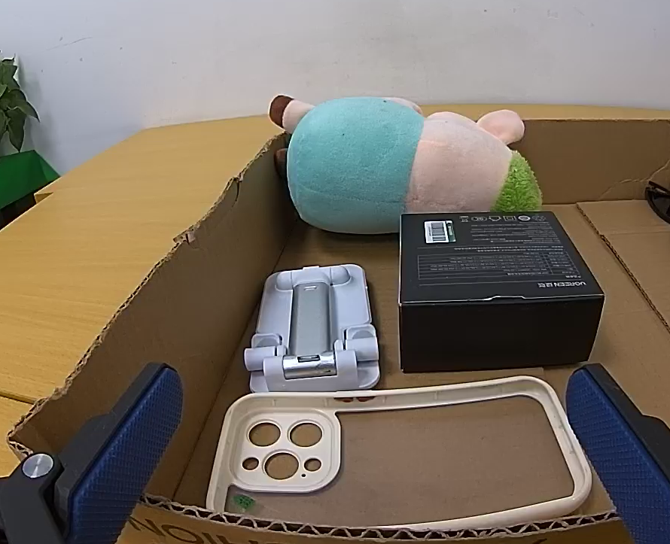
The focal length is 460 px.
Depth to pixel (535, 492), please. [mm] Estimated at 162 mm.
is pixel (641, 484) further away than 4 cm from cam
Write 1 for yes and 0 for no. 1
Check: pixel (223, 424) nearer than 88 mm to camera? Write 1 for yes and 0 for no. 0
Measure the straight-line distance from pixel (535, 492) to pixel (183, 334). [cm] ~16.7 cm
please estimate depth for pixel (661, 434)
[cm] The camera is 6.8 cm from pixel (661, 434).
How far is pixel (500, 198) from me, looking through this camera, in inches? Estimated at 11.8 in.
